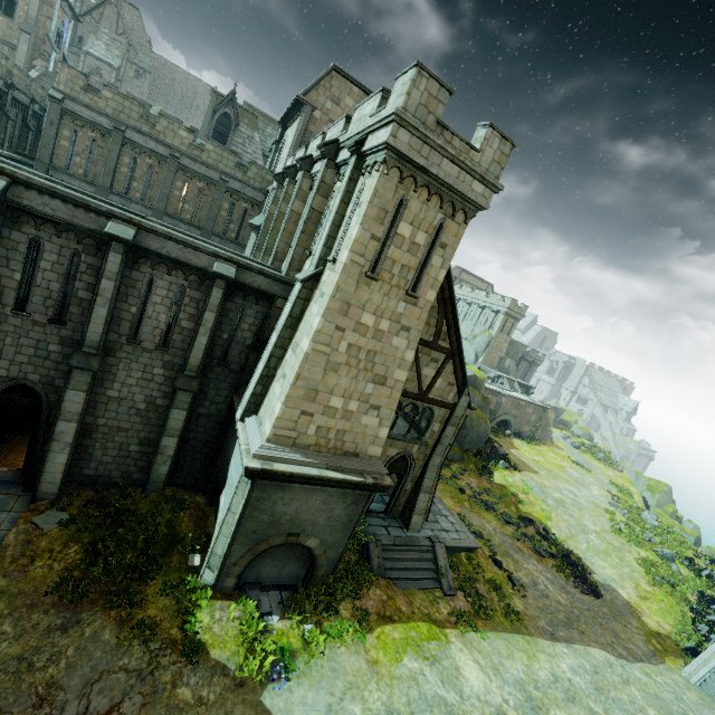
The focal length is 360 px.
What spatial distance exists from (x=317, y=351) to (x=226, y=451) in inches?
261

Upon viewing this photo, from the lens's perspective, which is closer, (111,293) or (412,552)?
(111,293)

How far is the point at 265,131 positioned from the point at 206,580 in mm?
52135

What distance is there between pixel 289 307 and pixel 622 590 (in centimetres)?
2752

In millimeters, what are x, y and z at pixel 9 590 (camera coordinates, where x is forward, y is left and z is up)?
(9820, 9559, -6399)

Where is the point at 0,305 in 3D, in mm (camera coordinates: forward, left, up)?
(11305, 11287, 1643)

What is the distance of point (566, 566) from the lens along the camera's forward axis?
22.5 metres

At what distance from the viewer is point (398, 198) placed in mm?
10484

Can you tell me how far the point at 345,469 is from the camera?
12258 mm

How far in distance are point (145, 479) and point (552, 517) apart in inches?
1135

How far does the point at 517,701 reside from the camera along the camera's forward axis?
1260cm

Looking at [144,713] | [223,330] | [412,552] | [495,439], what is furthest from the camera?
[495,439]

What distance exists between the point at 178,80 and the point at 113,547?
274ft

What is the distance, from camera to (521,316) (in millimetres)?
55312

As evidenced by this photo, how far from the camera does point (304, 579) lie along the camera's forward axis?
1341cm

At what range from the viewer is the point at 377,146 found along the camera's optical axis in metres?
10.2

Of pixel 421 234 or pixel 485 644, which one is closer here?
pixel 421 234

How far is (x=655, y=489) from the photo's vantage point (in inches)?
1745

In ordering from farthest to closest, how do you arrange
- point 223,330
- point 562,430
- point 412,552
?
point 562,430 > point 412,552 > point 223,330

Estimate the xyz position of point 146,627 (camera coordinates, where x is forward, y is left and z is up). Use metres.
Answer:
(9.89, 5.83, -7.46)

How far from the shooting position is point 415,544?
16875 millimetres

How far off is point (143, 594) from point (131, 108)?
26.7 meters

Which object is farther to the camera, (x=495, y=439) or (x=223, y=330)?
(x=495, y=439)
